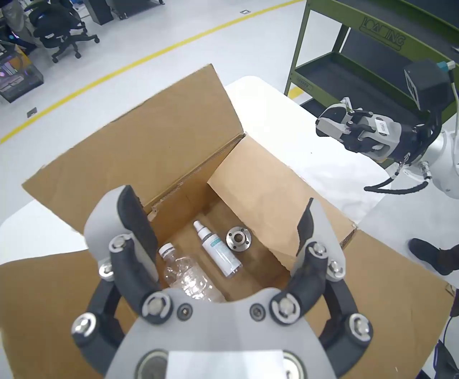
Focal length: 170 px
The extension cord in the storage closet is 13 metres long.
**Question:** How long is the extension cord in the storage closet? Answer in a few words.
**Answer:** 13 metres

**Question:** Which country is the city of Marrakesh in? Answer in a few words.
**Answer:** Morocco

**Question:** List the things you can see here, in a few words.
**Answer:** Cardboard box, two bottles, metal ring-shaped part, grippers, green cart, office chair

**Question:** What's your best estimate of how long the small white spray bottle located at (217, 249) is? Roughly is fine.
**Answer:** 5 in

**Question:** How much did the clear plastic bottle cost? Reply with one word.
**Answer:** Unknown

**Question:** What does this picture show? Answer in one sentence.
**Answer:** A gripper is held over an open cardboard box containing two bottles and a round metal part, with another robot arm and a green cart nearby.

